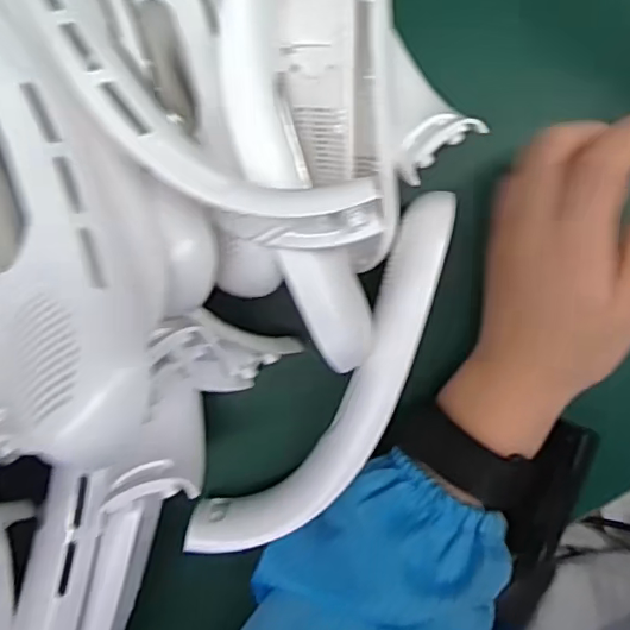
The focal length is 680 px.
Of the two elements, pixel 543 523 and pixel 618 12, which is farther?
pixel 618 12

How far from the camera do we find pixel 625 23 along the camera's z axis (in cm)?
36.9

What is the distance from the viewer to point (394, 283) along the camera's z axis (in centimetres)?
31.8

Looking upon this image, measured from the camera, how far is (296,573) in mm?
316

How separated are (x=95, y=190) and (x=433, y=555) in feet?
0.651

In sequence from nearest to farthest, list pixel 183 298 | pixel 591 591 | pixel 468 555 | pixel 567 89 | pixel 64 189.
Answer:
pixel 64 189
pixel 183 298
pixel 468 555
pixel 591 591
pixel 567 89

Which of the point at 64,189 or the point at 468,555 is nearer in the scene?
the point at 64,189

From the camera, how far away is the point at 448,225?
300 mm

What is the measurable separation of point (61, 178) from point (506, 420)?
0.203 m

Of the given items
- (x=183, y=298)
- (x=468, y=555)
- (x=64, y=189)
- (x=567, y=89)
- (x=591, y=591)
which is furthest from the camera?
(x=567, y=89)

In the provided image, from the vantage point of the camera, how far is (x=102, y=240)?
0.754 feet

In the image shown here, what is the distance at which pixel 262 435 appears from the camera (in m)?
0.369

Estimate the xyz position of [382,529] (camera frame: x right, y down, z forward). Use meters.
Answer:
(0.030, 0.094, 0.301)

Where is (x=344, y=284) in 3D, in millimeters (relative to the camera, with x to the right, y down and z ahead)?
(13, -13, 299)

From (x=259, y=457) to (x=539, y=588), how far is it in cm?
16.5

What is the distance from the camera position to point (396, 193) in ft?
1.029

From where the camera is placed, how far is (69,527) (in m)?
0.314

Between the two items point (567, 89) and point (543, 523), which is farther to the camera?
point (567, 89)

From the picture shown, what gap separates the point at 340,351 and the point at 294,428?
96 mm

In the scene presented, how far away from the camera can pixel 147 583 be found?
0.369 meters

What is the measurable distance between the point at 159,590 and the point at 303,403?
122mm

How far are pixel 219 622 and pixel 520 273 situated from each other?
258mm

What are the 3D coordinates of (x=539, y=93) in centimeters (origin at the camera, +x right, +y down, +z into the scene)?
(13.6, -13.4, 39.6)
